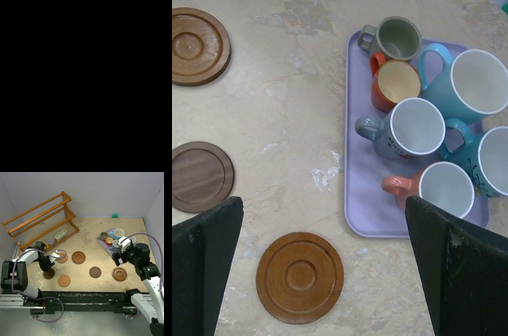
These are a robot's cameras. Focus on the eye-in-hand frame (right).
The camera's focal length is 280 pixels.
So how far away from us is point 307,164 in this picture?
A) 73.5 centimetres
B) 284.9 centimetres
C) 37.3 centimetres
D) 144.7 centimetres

C

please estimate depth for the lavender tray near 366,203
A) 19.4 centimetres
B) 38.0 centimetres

B

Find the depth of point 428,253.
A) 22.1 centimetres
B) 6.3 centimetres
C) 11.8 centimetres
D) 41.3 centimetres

C

